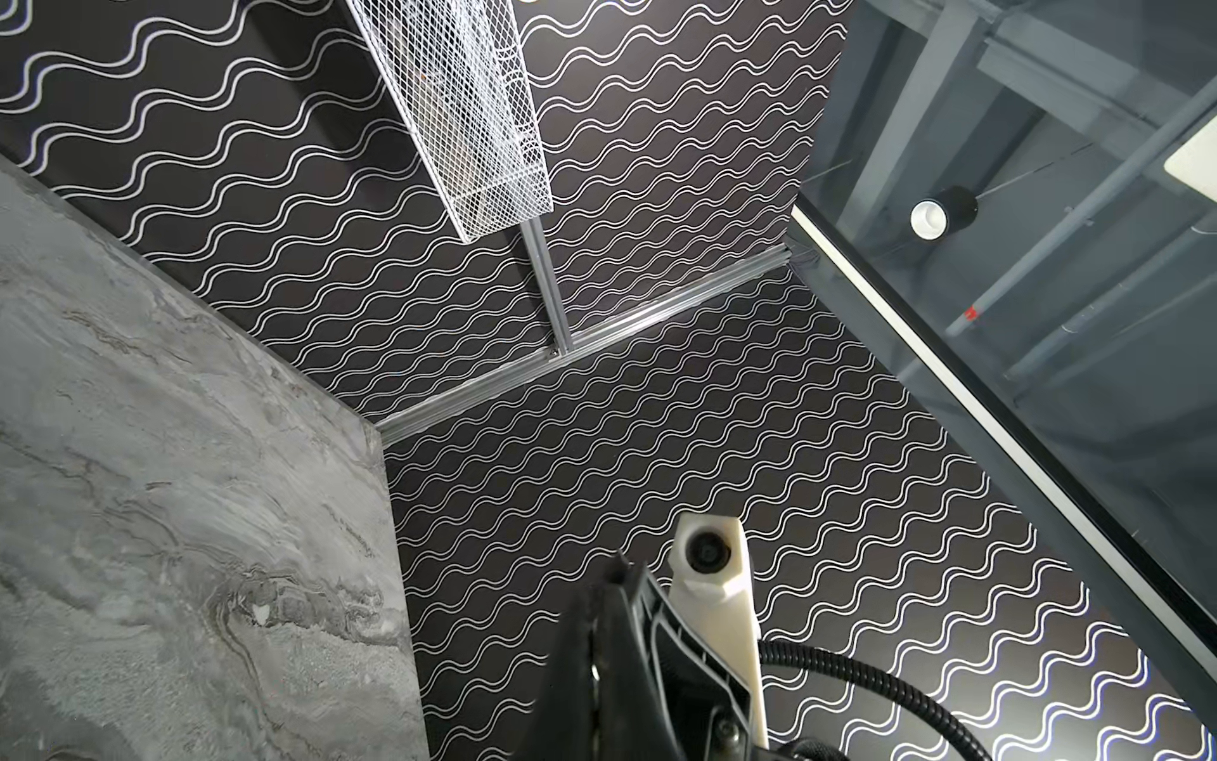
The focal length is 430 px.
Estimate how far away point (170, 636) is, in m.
0.323
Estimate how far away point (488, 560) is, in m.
0.731
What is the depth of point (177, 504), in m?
0.368
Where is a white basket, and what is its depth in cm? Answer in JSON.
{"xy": [474, 111], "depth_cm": 36.4}
